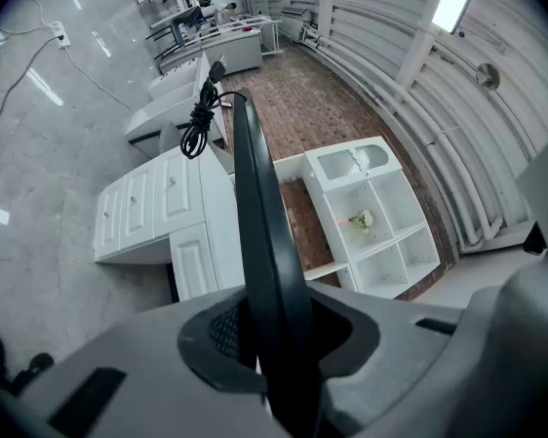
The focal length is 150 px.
Q: camera to the keyboard at <256, 217> distance pls
Measure in cm.
A: 9.5 cm
Q: Give me the range from the camera to point <405, 240>. Measure in cm.
A: 92.2 cm
Q: how far point <290, 92> from the keyboard at <256, 217>
Measure in cm.
A: 213.6 cm
Q: is point <226, 144> further away than 70 cm from cam
Reply YES or NO.
A: YES
Q: point <360, 258> vs point <377, 257>, which is further away
A: Point <377, 257>
Q: What's the depth of point <290, 92> in this frame? Measure in cm.
A: 149.3 cm
